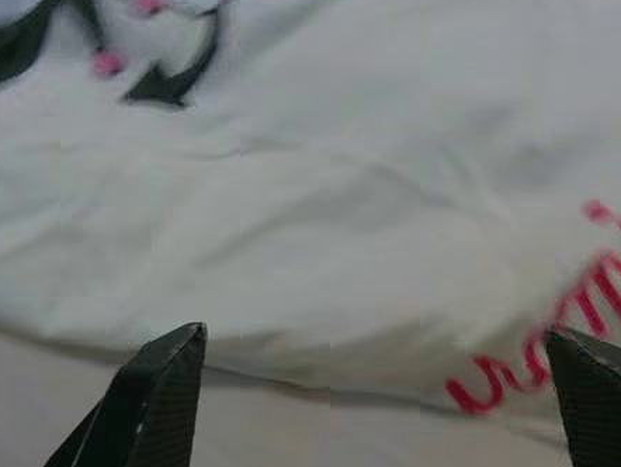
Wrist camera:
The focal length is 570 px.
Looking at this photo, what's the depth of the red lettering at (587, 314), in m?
0.177
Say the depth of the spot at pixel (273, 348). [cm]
17.7
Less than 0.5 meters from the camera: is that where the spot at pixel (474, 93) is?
yes
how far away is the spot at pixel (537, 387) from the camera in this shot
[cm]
18.5
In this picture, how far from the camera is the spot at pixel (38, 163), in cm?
18.5
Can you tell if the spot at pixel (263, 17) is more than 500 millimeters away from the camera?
no
